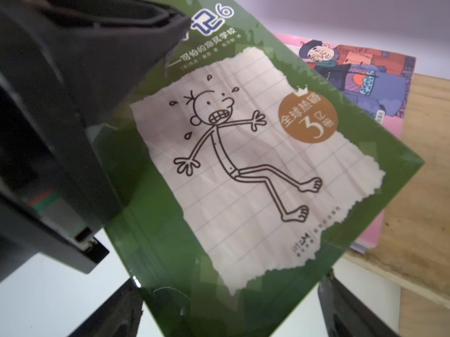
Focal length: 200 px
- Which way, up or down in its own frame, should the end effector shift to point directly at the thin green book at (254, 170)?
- up
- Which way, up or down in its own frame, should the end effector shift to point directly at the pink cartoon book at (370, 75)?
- up
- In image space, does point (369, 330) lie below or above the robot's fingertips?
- below
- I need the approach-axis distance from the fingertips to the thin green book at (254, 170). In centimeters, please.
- 3.4 centimeters
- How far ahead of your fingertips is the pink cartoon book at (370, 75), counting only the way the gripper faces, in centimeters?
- 11.7 centimeters
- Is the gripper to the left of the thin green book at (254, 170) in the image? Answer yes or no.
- yes
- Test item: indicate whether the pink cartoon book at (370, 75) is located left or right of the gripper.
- right
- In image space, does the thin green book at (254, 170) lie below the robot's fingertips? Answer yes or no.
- no
